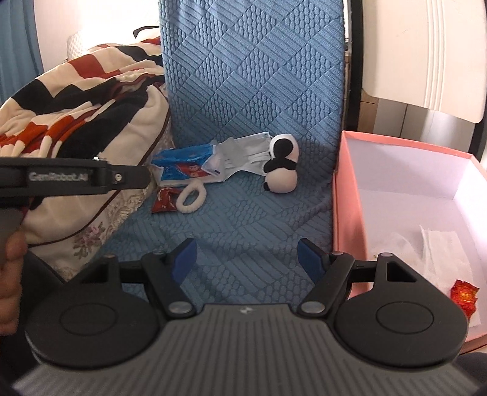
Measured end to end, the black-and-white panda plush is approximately 4 inches.
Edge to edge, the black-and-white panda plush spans 2 inches.
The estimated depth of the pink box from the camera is 15 inches.
